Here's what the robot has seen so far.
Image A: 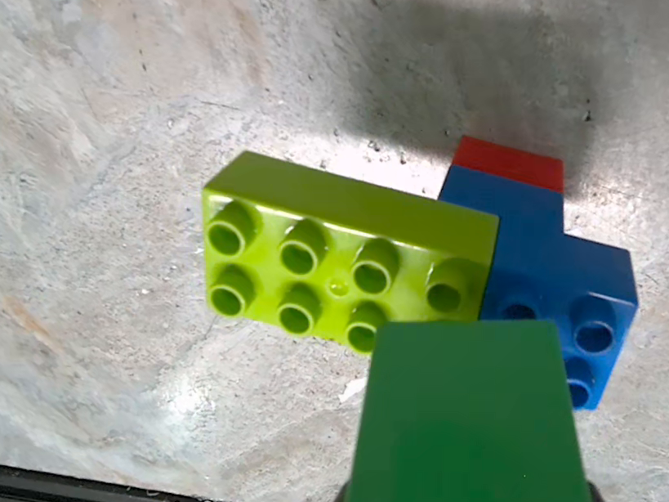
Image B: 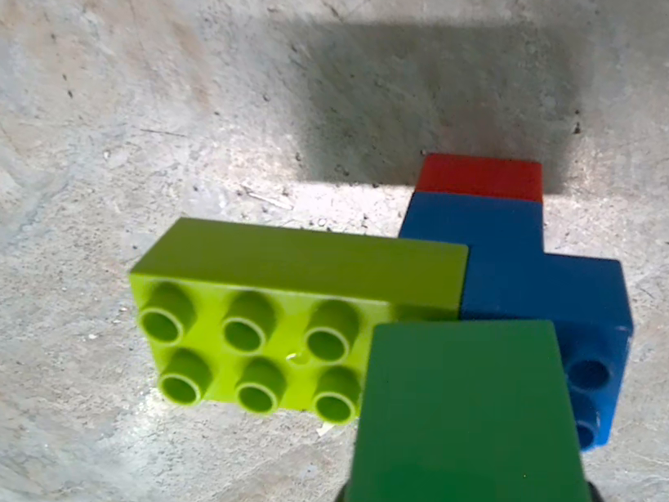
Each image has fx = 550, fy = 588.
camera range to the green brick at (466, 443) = 7.5 centimetres
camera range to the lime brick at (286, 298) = 10.6 centimetres
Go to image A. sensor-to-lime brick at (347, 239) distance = 11.6 centimetres
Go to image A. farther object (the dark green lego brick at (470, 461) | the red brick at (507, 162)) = The red brick
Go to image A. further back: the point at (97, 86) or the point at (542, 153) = The point at (97, 86)
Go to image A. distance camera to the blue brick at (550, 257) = 11.2 centimetres
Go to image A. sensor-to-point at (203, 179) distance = 19.7 centimetres
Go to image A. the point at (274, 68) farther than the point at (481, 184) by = 3.1 centimetres
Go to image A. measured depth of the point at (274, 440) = 25.8 centimetres
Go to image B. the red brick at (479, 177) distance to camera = 13.7 centimetres
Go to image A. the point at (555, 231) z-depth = 12.0 centimetres
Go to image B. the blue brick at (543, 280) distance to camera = 10.2 centimetres
